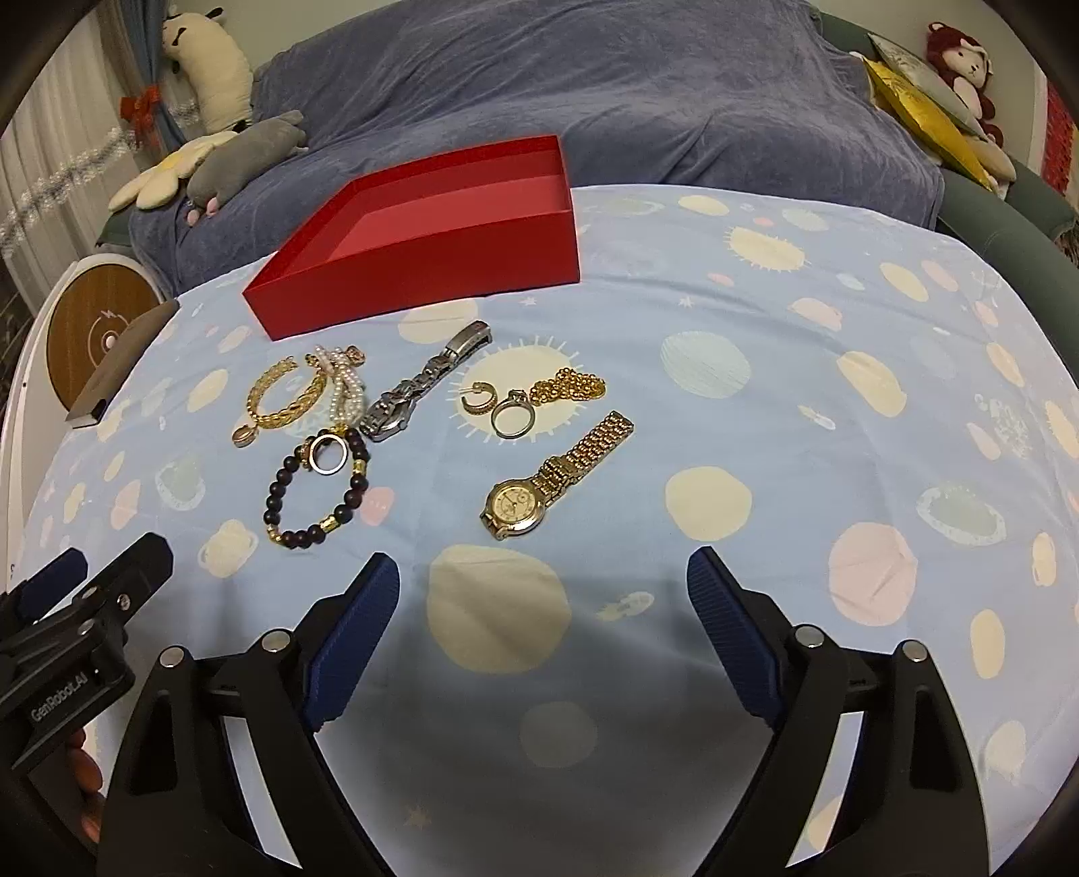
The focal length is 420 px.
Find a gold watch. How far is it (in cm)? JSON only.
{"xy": [514, 506], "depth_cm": 15.9}
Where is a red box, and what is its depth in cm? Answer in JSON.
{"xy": [417, 245], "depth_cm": 21.9}
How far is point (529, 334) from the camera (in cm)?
22.4
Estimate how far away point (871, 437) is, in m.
0.15
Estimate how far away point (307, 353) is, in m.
0.24
